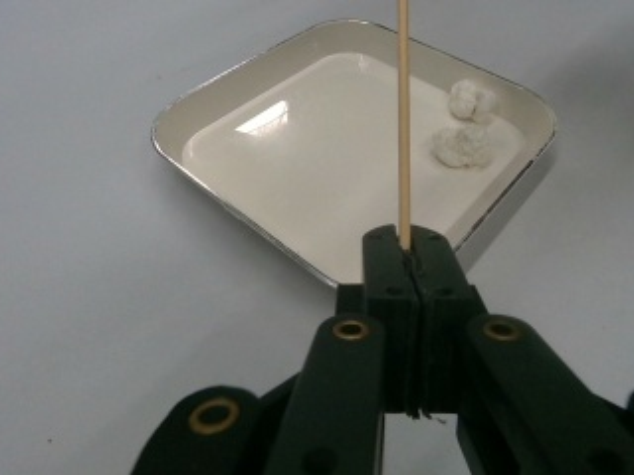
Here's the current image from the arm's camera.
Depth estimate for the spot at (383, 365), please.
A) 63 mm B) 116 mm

A

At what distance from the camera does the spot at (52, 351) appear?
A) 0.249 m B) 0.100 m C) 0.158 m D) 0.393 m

C

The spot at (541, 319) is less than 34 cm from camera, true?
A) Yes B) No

A

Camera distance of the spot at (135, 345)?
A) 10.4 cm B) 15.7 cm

B

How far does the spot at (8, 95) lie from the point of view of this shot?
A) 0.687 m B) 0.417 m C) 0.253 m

C

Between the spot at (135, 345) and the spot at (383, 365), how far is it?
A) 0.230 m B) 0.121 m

B

